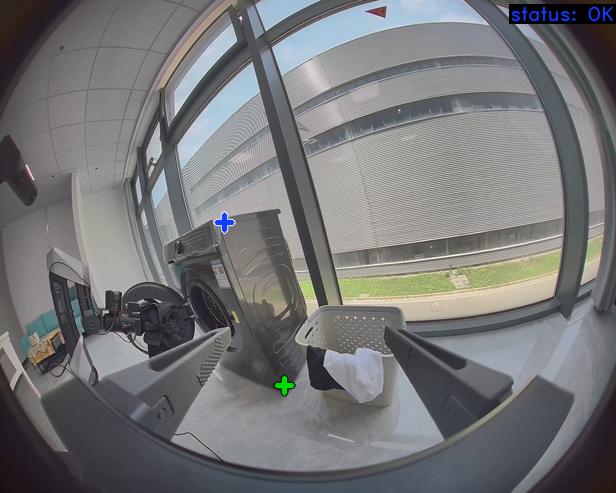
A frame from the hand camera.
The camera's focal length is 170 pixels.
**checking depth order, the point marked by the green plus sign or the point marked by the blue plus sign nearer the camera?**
the point marked by the blue plus sign

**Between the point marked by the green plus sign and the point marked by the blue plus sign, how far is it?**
758 mm

